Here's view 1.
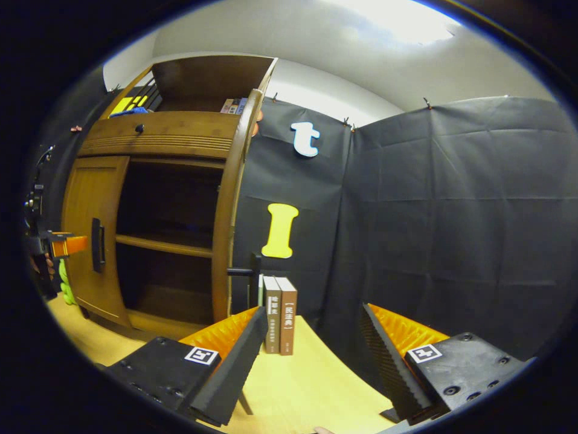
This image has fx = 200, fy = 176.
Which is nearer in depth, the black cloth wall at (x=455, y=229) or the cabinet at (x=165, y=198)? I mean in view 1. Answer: The black cloth wall
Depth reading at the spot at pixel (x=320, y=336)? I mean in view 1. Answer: Roughly 100.5 centimetres
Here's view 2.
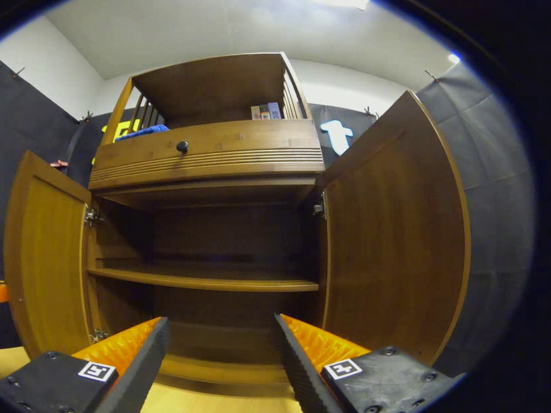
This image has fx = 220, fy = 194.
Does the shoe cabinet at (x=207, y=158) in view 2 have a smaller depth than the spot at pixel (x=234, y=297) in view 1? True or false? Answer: True
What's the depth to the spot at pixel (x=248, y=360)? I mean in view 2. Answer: Roughly 44.7 centimetres
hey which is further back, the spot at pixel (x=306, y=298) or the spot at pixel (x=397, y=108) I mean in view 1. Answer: The spot at pixel (x=397, y=108)
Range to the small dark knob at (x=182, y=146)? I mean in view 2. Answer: Roughly 40.2 centimetres
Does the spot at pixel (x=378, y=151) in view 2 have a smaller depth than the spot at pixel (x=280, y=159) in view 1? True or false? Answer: True
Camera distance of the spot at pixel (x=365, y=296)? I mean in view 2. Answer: Roughly 23.9 centimetres
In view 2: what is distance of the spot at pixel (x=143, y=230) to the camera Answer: Roughly 64.9 centimetres
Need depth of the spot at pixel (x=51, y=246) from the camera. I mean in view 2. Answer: Roughly 23.8 centimetres
